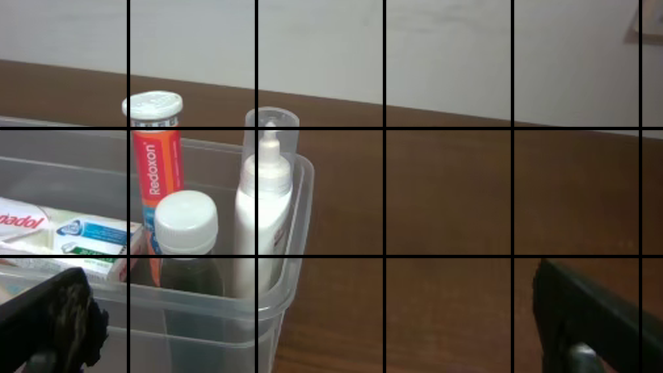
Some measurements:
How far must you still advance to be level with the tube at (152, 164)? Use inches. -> 6.0
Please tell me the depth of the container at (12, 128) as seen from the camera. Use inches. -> 12.1
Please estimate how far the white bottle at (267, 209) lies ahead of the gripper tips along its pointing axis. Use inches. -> 5.0
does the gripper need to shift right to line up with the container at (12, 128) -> Nope.
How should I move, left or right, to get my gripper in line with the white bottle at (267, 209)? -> left
